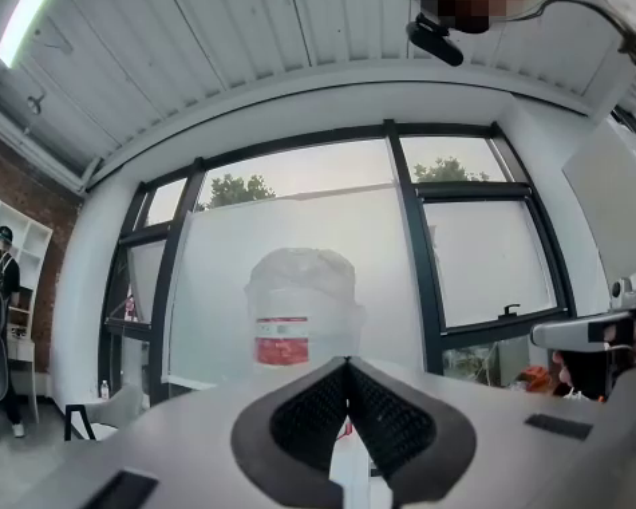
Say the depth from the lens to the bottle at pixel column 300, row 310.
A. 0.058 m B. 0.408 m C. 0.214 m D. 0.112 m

B

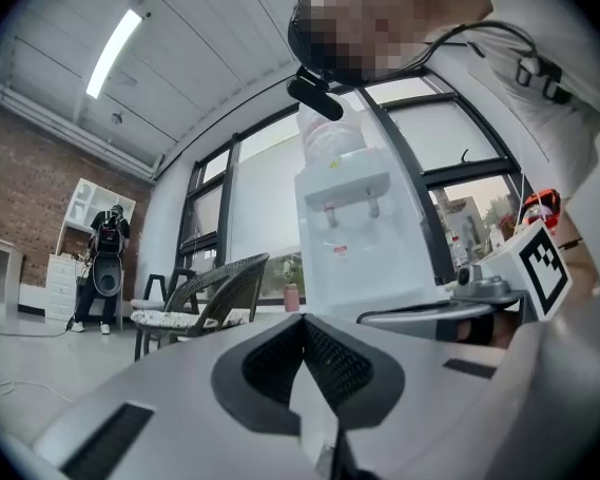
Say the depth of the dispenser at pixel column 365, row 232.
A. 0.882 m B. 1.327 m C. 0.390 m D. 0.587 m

C

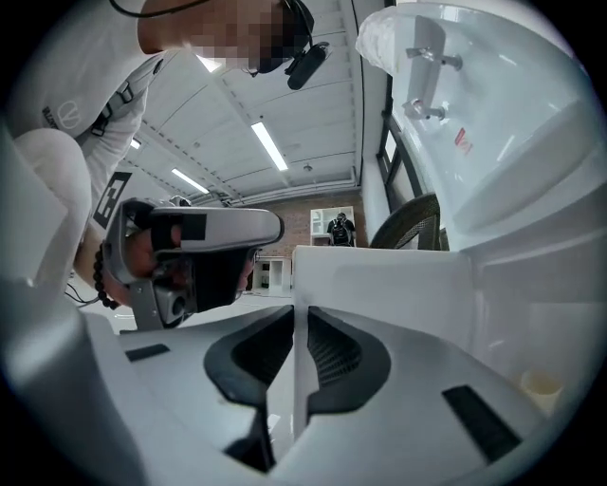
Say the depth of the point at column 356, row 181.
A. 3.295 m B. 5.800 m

A

